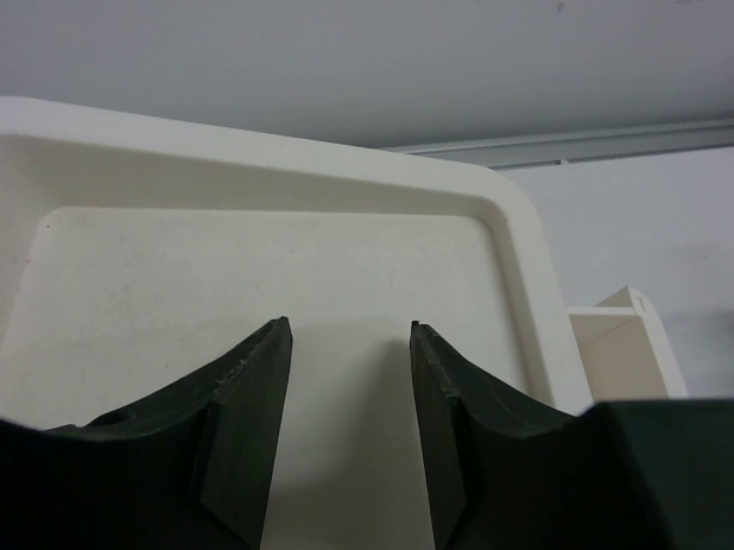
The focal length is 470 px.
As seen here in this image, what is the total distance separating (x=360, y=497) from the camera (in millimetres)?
141

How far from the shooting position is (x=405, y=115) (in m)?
0.517

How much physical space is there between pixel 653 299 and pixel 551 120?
0.249 metres

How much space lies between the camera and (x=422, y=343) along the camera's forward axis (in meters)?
0.126

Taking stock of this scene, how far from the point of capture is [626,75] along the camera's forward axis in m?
0.523

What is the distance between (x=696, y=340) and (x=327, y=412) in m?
0.459

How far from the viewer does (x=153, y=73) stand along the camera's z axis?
1.311 ft

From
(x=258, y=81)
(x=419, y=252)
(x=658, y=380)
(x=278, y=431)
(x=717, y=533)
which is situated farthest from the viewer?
(x=258, y=81)

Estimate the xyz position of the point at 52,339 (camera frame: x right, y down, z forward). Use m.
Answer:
(-0.099, 0.020, 0.145)

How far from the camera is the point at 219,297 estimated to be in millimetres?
160

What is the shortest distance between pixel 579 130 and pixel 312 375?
57.7 centimetres

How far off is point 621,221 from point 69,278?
1.712 ft

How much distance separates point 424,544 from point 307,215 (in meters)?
0.119

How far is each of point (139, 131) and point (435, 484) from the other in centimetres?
13.5

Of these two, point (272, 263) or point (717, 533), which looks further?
point (272, 263)

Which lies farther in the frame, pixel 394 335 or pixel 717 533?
pixel 394 335

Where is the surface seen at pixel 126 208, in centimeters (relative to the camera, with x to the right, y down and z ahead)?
(-8.7, -2.4, 16.8)

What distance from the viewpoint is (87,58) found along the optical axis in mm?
373

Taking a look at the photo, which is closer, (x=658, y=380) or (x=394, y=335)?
(x=394, y=335)

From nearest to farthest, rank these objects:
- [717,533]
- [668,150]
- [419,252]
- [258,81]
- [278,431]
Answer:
[717,533]
[278,431]
[419,252]
[258,81]
[668,150]

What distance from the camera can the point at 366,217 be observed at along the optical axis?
7.19 inches

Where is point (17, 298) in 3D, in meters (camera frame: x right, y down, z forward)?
(-0.113, 0.008, 0.148)

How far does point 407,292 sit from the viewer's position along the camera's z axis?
0.172 m
